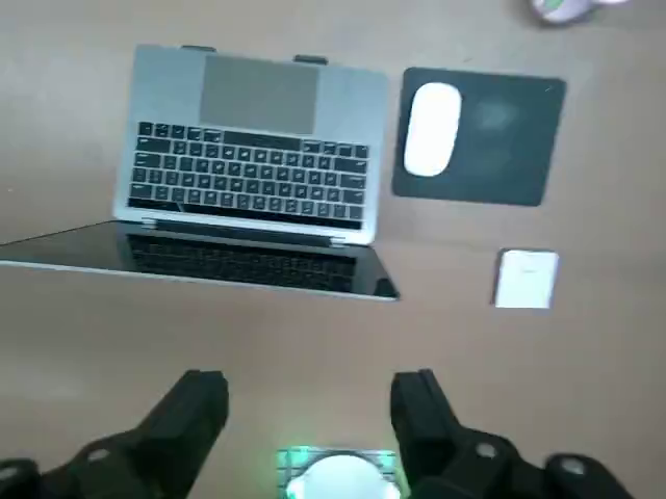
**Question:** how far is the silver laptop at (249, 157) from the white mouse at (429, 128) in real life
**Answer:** 22.3 cm

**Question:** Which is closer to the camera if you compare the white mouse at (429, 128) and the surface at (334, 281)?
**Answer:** the surface at (334, 281)

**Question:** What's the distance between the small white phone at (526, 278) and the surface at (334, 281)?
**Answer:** 37.3 cm

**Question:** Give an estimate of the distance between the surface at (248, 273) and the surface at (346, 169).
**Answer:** 22.4 cm

